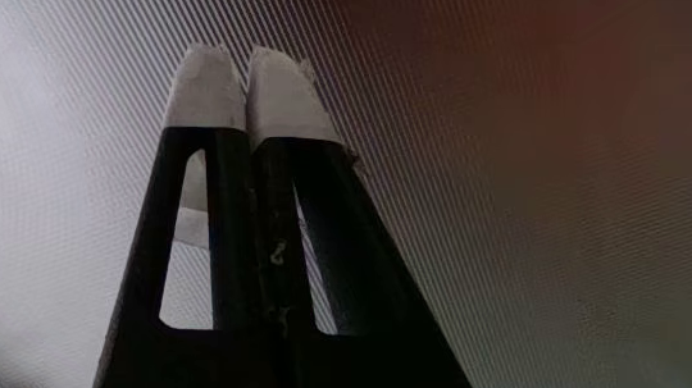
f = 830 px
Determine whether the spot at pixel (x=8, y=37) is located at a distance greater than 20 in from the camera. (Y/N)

Y.

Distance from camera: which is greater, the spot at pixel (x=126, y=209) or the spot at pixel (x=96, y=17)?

The spot at pixel (x=126, y=209).

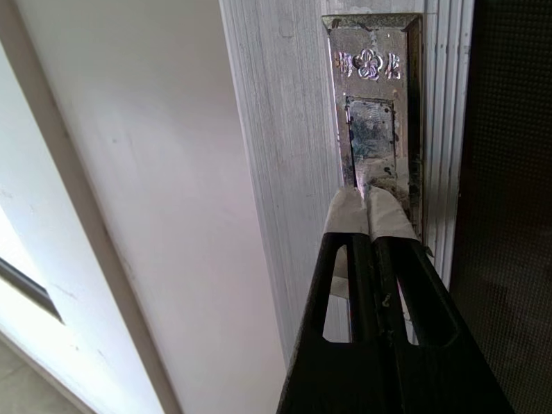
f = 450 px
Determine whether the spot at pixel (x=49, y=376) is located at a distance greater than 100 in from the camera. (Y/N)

N.

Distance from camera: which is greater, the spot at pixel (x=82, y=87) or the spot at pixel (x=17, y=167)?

The spot at pixel (x=17, y=167).

